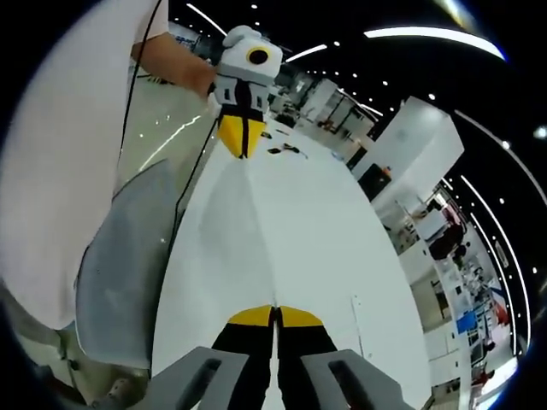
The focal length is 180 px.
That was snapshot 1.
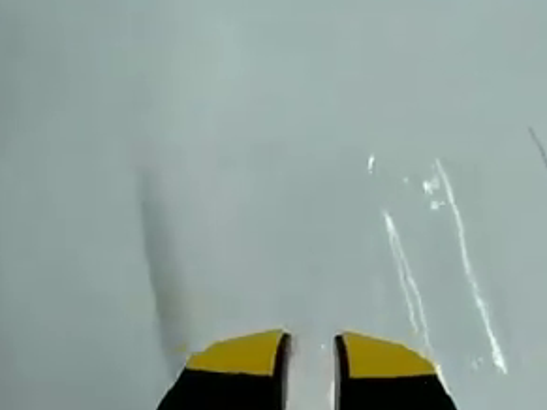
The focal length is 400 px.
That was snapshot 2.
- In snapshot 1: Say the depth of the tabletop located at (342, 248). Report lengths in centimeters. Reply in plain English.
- The distance between the lens and the tabletop located at (342, 248) is 71.3 cm.
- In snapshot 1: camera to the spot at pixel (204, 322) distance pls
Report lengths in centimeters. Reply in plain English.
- Along the camera's viewing axis, the spot at pixel (204, 322) is 31.1 cm out.
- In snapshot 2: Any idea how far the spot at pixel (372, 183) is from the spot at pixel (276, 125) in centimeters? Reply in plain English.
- Between the spot at pixel (372, 183) and the spot at pixel (276, 125), the distance is 7.2 cm.
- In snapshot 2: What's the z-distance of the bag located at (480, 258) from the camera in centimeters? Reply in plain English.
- From the lens, the bag located at (480, 258) is about 25.9 cm away.
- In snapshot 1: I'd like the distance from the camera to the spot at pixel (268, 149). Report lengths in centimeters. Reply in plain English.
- Looking through the camera, the spot at pixel (268, 149) is about 99.8 cm away.
